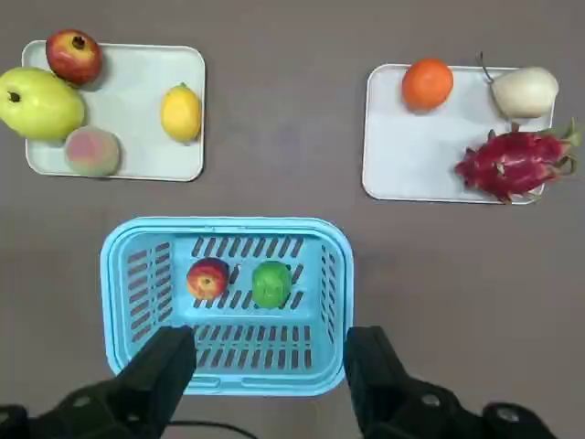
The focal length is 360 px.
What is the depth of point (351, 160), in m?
0.598
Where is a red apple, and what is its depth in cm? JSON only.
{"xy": [207, 278], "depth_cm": 56.6}
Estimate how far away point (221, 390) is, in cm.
46.4
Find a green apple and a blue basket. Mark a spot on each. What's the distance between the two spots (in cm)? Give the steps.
Green apple: pixel (271, 282), depth ≈ 55.5 cm
Blue basket: pixel (227, 380), depth ≈ 47.3 cm
Difference across the image ≈ 13.1 cm
Depth difference = 55.5 − 47.3 = 8.2 cm
Straight-line distance = √(difference across the image² + depth difference²) = √(13.1² + 8.2²) = 15.5 cm
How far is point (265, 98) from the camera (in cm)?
58.9
